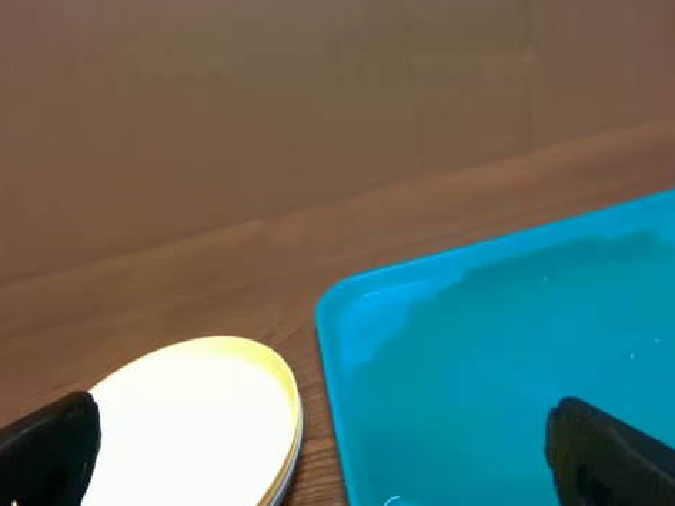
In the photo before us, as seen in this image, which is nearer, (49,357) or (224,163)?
(49,357)

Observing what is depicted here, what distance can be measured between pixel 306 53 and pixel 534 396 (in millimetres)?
440

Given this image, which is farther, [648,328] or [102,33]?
[102,33]

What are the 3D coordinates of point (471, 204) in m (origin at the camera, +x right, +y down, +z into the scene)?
(0.148, -0.054, 0.517)

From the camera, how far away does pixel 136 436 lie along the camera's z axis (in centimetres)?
31.4

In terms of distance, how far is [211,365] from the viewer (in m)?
0.348

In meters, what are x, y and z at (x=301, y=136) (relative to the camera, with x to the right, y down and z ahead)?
(-0.045, -0.147, 0.582)

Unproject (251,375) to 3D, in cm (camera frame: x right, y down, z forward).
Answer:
(-6.2, 8.8, 33.0)

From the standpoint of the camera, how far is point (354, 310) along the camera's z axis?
39.5 cm

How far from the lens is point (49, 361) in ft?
1.421

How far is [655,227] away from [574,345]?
6.73 inches

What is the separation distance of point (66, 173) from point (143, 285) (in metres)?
0.187

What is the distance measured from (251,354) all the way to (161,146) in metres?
0.347

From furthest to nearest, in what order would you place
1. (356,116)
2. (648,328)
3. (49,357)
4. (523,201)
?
(356,116) → (523,201) → (49,357) → (648,328)

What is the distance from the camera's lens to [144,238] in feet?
2.028

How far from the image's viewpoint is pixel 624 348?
30.0 centimetres

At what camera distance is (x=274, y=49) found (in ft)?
1.751

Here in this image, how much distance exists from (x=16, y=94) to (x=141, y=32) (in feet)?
0.545

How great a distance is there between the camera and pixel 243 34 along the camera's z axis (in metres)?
0.523

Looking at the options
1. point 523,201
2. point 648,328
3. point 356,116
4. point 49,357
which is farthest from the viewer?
point 356,116

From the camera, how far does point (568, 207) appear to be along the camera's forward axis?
1.534 feet

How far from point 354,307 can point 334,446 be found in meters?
0.135

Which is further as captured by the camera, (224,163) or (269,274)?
(224,163)
